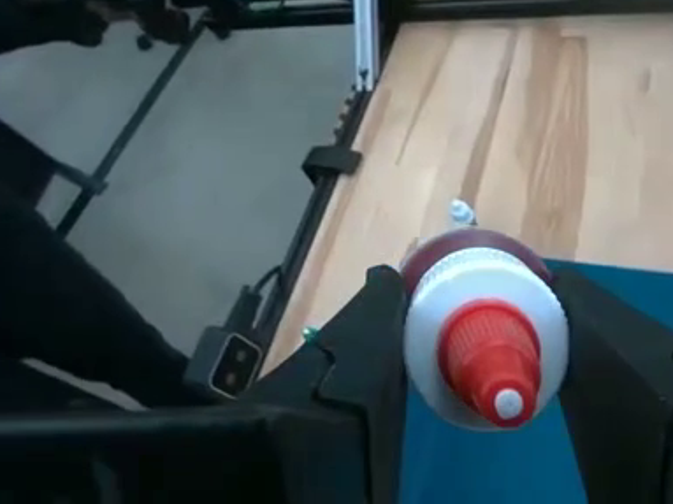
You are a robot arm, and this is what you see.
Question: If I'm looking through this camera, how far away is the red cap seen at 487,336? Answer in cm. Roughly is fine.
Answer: about 8 centimeters

